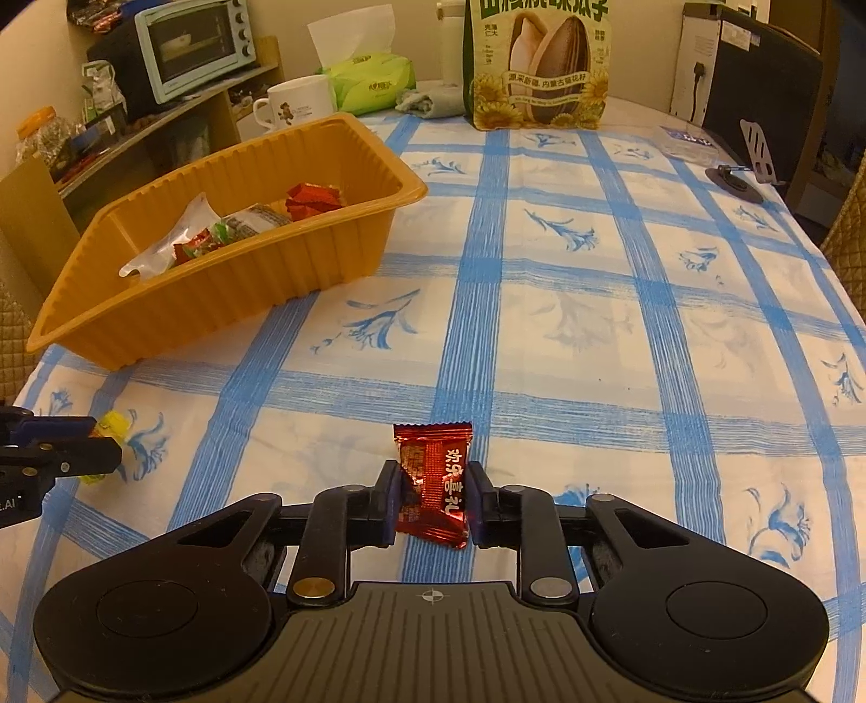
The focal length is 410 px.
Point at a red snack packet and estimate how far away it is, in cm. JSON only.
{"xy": [431, 450], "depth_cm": 14.8}
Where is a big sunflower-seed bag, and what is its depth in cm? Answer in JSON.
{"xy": [536, 59], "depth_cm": 36.3}
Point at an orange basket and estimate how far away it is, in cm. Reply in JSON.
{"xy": [115, 320], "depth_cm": 18.5}
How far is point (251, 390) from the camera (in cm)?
20.9
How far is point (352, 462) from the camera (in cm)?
18.1
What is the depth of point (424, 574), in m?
0.146
